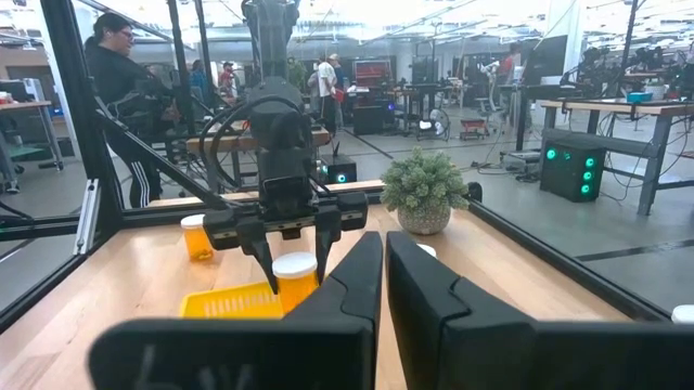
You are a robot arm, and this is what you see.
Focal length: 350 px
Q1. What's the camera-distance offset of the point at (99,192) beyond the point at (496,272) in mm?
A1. 165 mm

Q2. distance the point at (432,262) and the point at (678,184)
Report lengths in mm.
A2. 4115 mm

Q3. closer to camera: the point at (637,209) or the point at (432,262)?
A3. the point at (432,262)

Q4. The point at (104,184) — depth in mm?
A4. 652 mm

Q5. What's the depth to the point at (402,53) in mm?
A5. 4600 mm

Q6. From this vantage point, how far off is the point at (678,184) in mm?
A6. 3009 mm

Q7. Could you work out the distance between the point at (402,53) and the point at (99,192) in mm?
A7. 4526 mm

